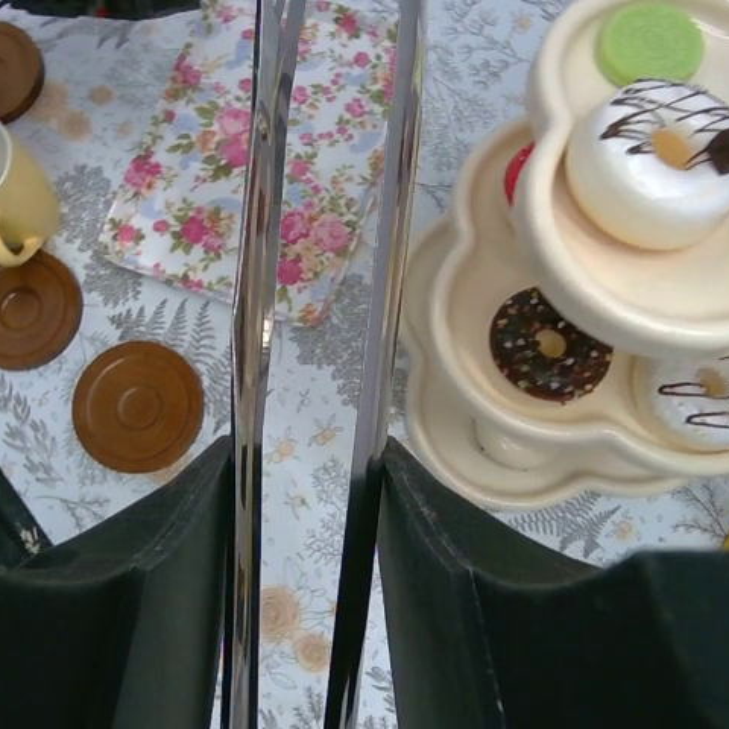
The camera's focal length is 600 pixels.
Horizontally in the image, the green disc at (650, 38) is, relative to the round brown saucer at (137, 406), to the right.
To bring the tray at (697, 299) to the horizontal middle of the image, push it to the left.
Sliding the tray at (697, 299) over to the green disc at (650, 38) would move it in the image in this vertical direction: up.
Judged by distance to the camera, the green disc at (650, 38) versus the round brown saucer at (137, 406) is closer.
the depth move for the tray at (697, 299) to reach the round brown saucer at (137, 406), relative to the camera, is farther
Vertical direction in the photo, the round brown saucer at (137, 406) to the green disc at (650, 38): up.
